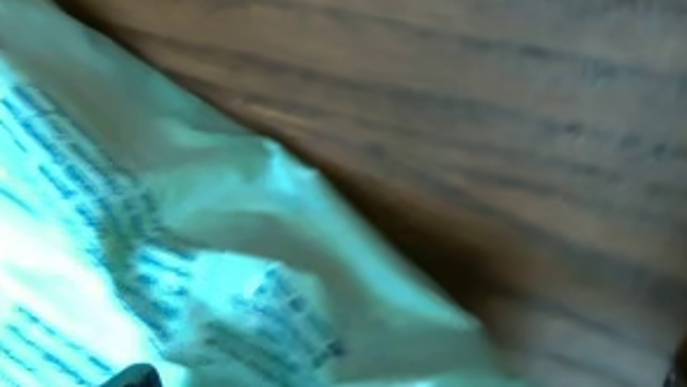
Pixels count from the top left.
Pixel <592, 352> or pixel <137, 92>: which one is farther away from the camera? Return JSON.
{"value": "pixel <137, 92>"}
Distance of pixel <517, 338> relative to pixel <137, 92>? Answer in millimeters. Return JSON.
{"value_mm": 69}
How far does the camera sit from pixel <327, 334>? Answer in millimeters. Return JSON.
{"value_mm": 103}
Estimate the distance between the camera and pixel <303, 10>. Answer in millimeters. Return JSON.
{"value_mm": 109}
Please estimate how far pixel <26, 263> lies from pixel <303, 10>. Answer in millimeters. Return JSON.
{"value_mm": 58}
Depth estimate for pixel <427, 102>, please. Answer in millimeters. Return JSON.
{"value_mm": 103}
